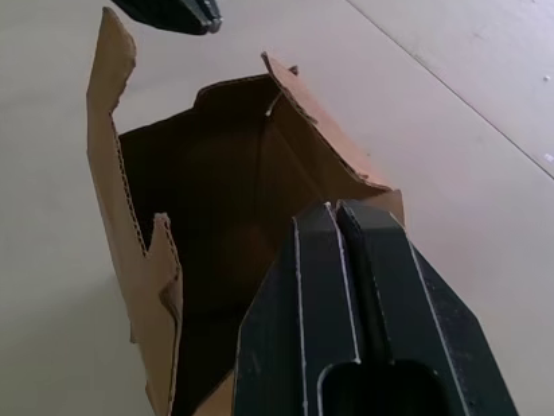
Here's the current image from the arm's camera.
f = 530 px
d(the surface at (387, 287), the surface at (242, 166)) ... 14.0cm
farther from viewpoint the surface at (219, 109) vs the surface at (328, 280) ... the surface at (219, 109)
the surface at (387, 287) observed depth ... 6.7cm
the surface at (472, 58) camera range ... 31.5cm
